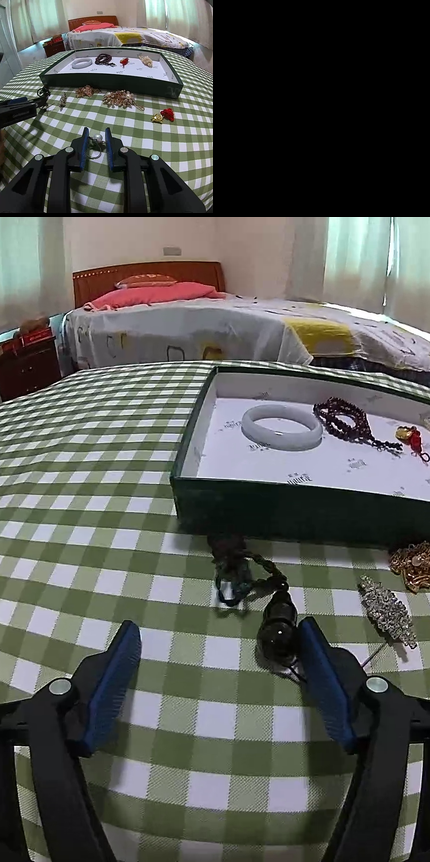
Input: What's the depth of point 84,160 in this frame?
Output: 70 millimetres.
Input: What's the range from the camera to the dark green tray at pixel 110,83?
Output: 184 millimetres.
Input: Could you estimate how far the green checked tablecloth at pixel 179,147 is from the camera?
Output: 103 millimetres.
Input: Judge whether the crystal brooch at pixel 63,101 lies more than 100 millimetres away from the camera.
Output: Yes.
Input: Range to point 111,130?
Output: 135 millimetres.
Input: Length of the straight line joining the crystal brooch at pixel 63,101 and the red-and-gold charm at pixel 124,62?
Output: 209 millimetres.
